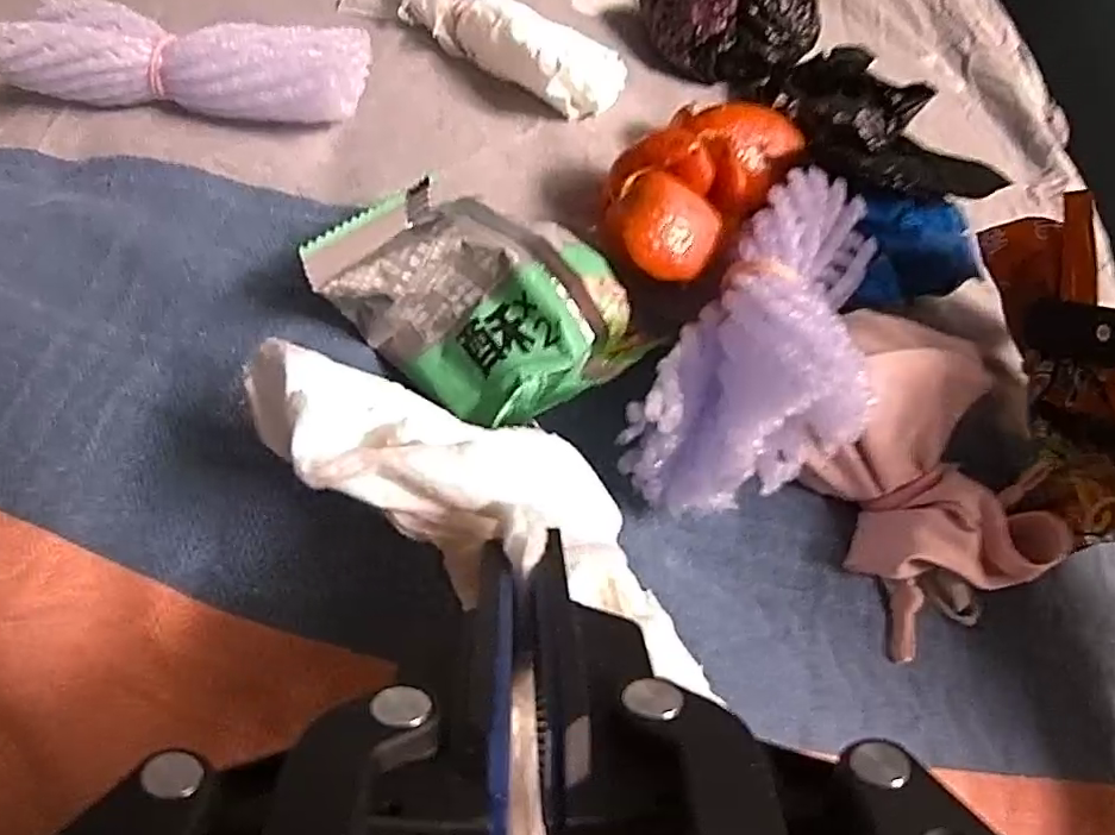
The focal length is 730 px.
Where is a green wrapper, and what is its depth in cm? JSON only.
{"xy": [496, 315], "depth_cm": 18.4}
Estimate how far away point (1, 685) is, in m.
0.122
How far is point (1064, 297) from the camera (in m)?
0.200
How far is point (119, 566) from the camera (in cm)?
15.1
